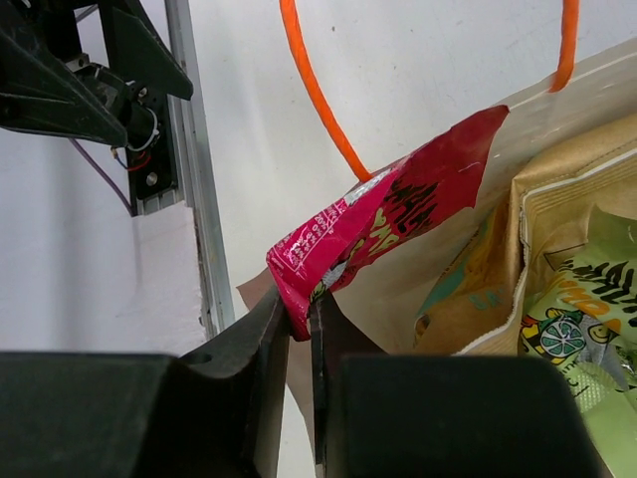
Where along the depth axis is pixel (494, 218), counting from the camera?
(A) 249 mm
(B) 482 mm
A
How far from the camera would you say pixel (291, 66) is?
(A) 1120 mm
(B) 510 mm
B
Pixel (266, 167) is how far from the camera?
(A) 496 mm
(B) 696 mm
A
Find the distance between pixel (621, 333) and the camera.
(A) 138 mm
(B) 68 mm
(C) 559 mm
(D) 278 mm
A
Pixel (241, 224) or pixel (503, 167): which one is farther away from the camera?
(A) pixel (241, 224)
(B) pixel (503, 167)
A
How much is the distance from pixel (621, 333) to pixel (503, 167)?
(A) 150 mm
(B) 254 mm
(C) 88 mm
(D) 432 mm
C
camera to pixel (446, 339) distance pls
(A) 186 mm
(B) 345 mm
A
